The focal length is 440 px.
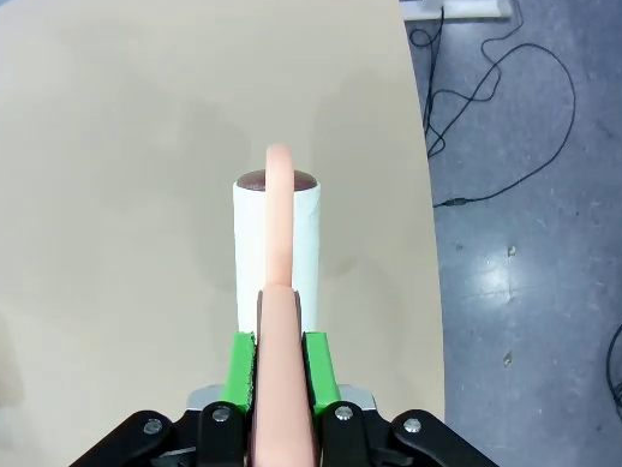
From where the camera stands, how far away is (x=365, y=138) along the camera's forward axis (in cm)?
32.6

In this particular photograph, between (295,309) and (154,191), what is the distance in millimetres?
241

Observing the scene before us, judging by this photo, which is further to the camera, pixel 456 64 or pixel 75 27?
pixel 456 64

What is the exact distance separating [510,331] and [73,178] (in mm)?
1239

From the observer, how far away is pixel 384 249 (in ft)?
1.097

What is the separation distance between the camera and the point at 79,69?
1.125ft

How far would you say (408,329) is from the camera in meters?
0.339

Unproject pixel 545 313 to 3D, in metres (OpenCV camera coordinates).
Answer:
(0.722, 0.241, 1.195)

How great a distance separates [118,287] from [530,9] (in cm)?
134.1

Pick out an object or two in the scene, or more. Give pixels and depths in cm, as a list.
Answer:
- white roller [306,246]: 20.0 cm

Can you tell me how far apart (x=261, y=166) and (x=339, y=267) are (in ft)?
0.326

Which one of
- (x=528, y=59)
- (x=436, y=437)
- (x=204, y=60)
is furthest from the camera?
(x=528, y=59)

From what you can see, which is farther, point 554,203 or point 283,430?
point 554,203

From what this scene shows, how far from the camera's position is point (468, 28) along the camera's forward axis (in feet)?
3.720

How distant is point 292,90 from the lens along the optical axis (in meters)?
0.328

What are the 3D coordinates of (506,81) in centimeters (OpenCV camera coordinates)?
(57.1, -44.5, 113.8)

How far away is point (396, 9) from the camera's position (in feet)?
1.023

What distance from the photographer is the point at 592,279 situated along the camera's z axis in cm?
116.5
